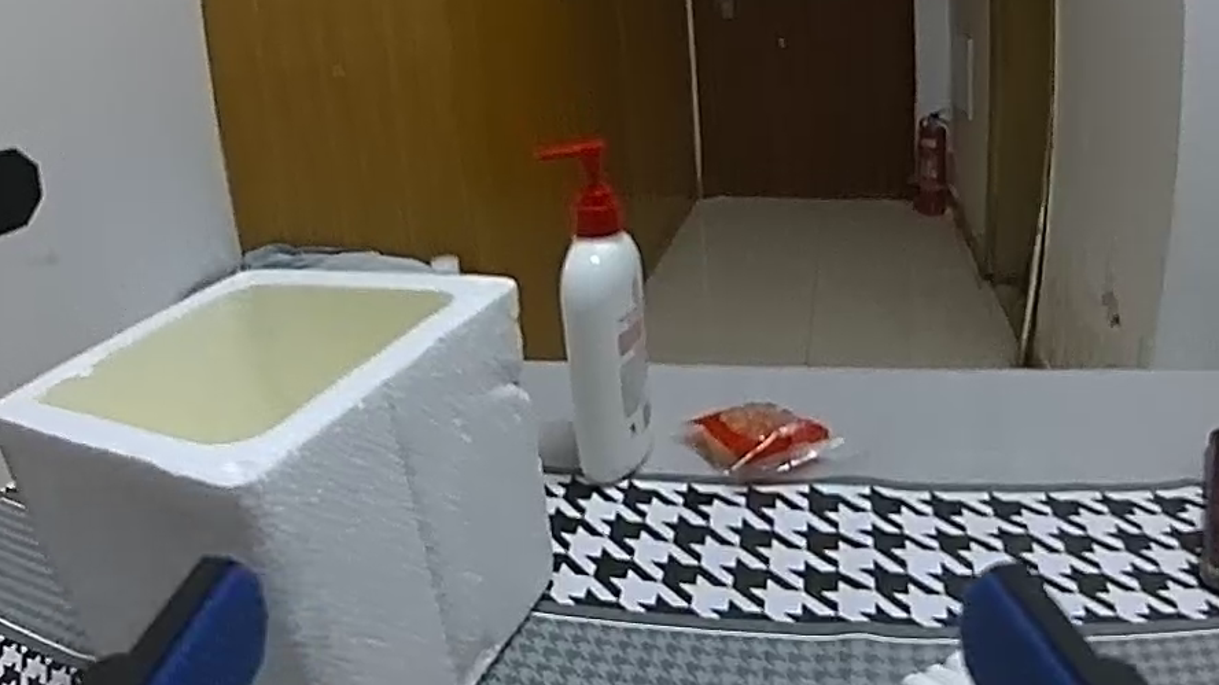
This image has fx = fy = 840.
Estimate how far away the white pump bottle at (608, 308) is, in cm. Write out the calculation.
Actual size ≈ 5.1 cm
Edge pixels: (560, 314), (645, 304)
Size in the image = √((645 - 560)² + (314 - 304)²) = 86 px
Depth = focal length × actual size / size in the image = 840 × 5.1 / 86 = 49.8 cm
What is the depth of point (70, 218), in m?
1.285
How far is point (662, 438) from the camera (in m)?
0.551
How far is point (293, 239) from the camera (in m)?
1.748
